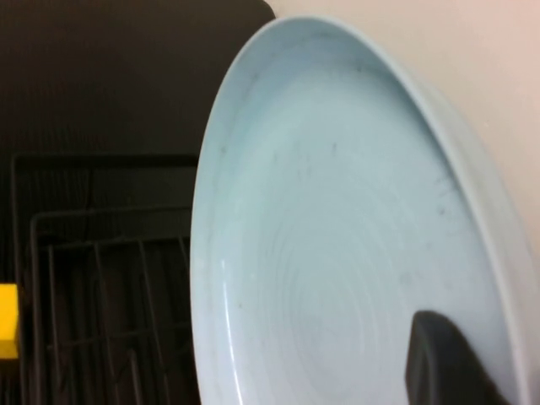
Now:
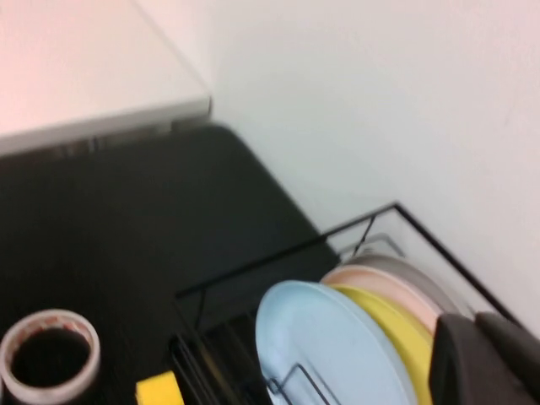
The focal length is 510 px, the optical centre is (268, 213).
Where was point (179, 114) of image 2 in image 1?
out of view
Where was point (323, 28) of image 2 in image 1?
out of view
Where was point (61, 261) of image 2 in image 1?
out of view
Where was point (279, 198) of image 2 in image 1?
hidden
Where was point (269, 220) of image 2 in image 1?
hidden
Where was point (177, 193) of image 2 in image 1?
[161, 55]
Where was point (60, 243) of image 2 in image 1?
out of view
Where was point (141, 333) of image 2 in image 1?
[24, 217]
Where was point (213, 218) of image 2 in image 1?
[198, 101]
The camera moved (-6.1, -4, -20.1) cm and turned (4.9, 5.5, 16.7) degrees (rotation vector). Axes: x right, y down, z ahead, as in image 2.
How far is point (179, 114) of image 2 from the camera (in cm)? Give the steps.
In image 1: out of view, so can't triangulate
Depth by eye ≈ 85.0 cm
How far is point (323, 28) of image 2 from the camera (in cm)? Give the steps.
In image 1: out of view, so can't triangulate
Depth by eye ≈ 58.8 cm
